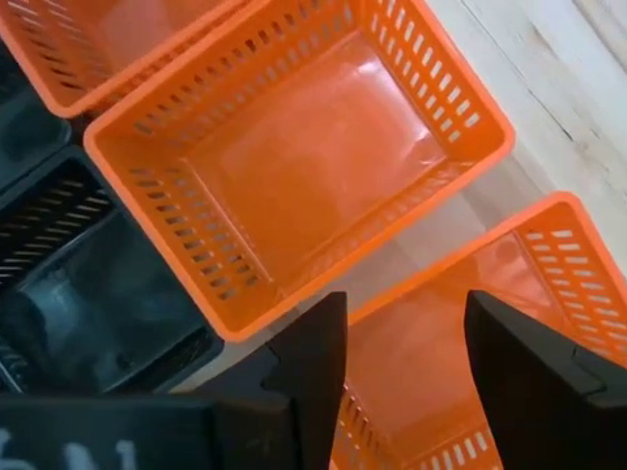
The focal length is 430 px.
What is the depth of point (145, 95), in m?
0.179
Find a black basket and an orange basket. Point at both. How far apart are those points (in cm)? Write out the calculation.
Black basket: pixel (4, 132), depth ≈ 23.1 cm
Orange basket: pixel (312, 128), depth ≈ 23.2 cm
Gap across the image ≈ 16.9 cm
Depth gap = 23.2 − 23.1 = 0.1 cm
Total distance = √(gap across the image² + depth gap²) = √(16.9² + 0.1²) = 16.9 cm
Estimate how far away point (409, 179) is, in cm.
23.2
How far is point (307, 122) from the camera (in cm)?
23.2
